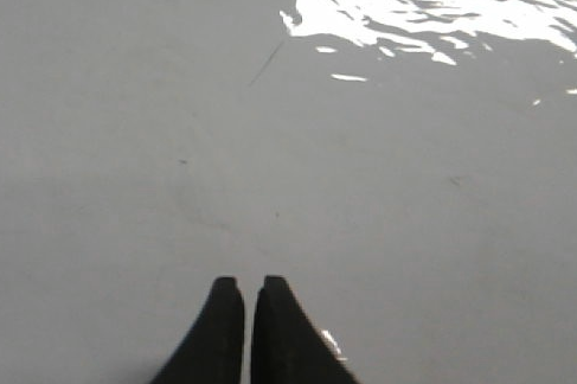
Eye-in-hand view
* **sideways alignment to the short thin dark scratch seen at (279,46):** 0.010 m right
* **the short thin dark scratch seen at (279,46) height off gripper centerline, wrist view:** 0.040 m up
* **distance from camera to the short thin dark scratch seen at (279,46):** 0.174 m
